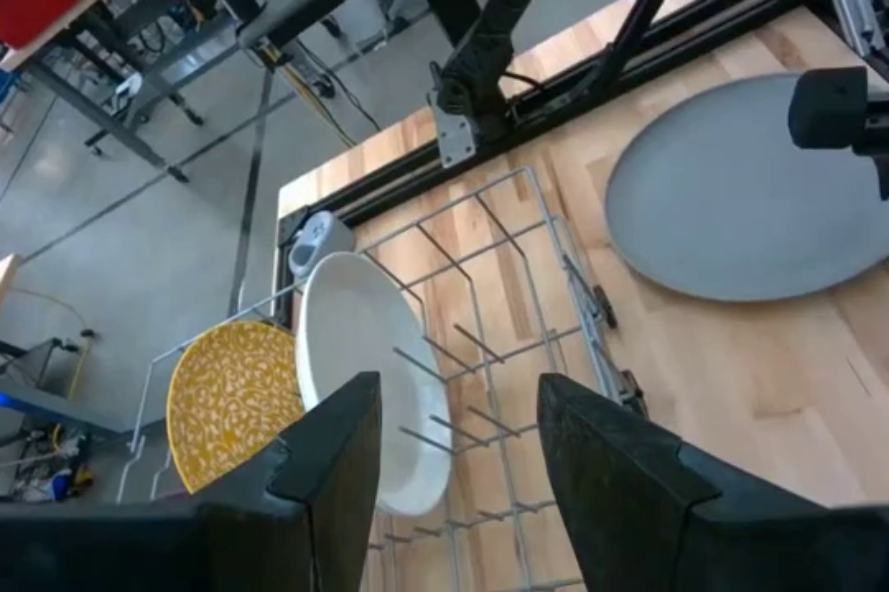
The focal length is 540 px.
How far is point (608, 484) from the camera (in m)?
0.08
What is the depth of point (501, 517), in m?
0.48
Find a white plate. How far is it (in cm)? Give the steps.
Pixel: (359, 321)
Edges: (328, 258), (414, 515)
Span in pixels = √((414 - 328)² + (515 - 258)²) = 271 px
True span ≈ 21.4 cm
Distance = focal length × true span / span in pixels = 540 × 21.4 / 271 = 42.6 cm
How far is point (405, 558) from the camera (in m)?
0.51
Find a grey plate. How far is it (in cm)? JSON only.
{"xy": [749, 219], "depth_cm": 49.9}
